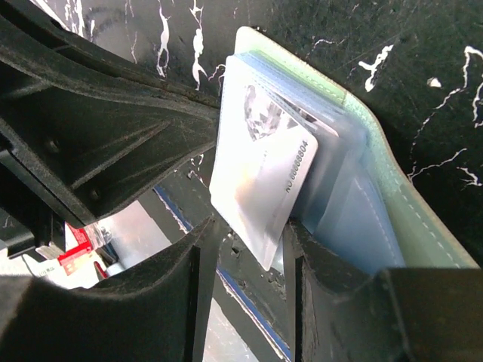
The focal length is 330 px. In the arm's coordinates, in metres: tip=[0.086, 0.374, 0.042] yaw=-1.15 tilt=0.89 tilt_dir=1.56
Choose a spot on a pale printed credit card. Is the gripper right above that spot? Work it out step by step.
Pale printed credit card: pixel (266, 146)
Spot straight below the gripper: (257, 218)
Offset right in the picture: about 0.005 m
Offset up in the picture: about 0.038 m
Picture right, in the arm's axes = (cos(yaw), sin(yaw)) = (cos(-1.15), sin(-1.15)) = (0.408, -0.913)
Picture up, in the arm's axes = (-sin(yaw), cos(yaw)) = (0.913, 0.408)
Move = offset right * picture right + offset up * picture up = 0.005 * (0.408, -0.913) + 0.038 * (0.913, 0.408) = (0.037, 0.011) m
Goal = tip + move = (0.086, 0.374) + (0.037, 0.011) = (0.123, 0.385) m
Length of the move = sqrt(0.037^2 + 0.011^2) = 0.039 m
Lined up (within 0.02 m)? 0.039 >= 0.02, so no
